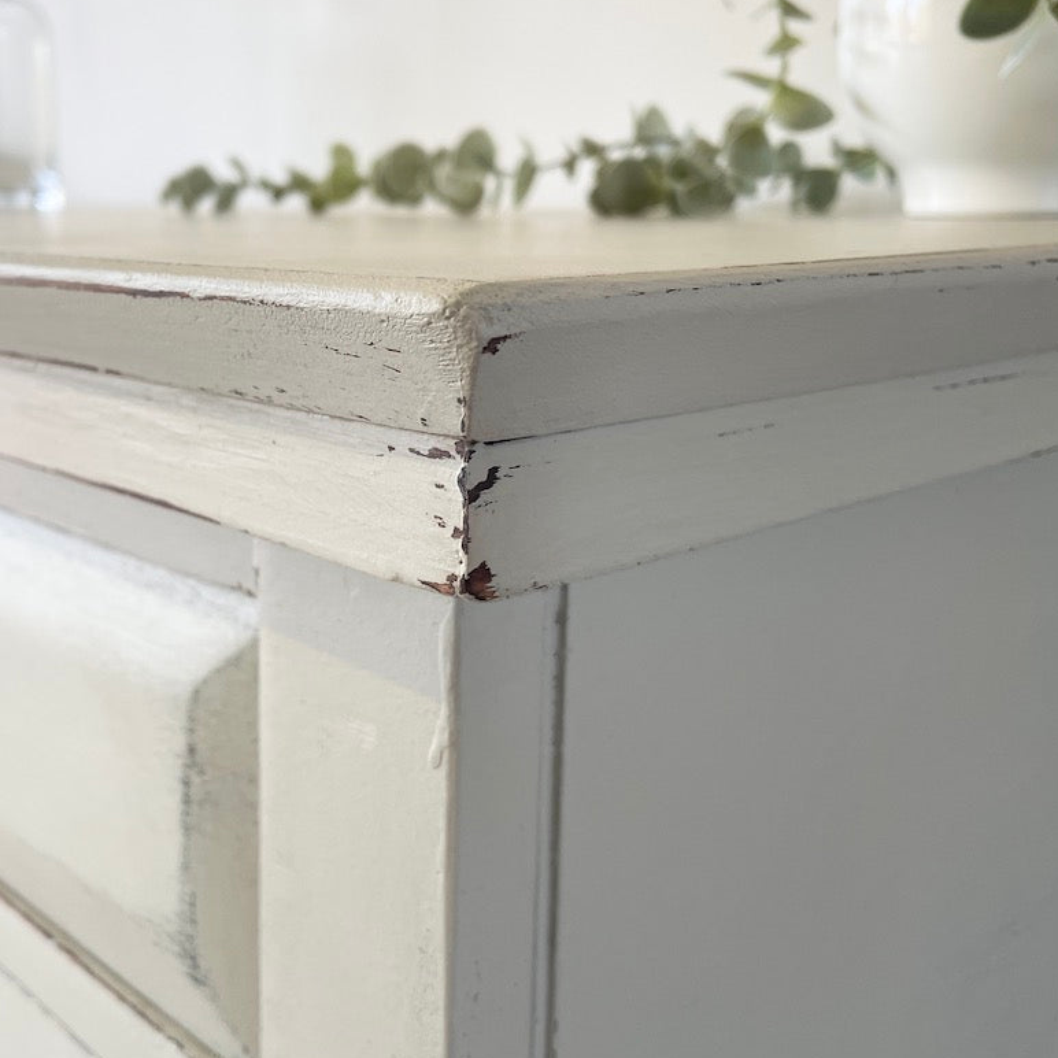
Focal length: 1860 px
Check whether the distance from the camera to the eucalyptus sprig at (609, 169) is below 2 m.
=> yep
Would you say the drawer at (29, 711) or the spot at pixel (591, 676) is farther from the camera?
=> the drawer at (29, 711)
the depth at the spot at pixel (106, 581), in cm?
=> about 58.0 cm
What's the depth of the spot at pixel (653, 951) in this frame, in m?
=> about 0.514 m
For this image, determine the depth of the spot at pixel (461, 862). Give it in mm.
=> about 477 mm
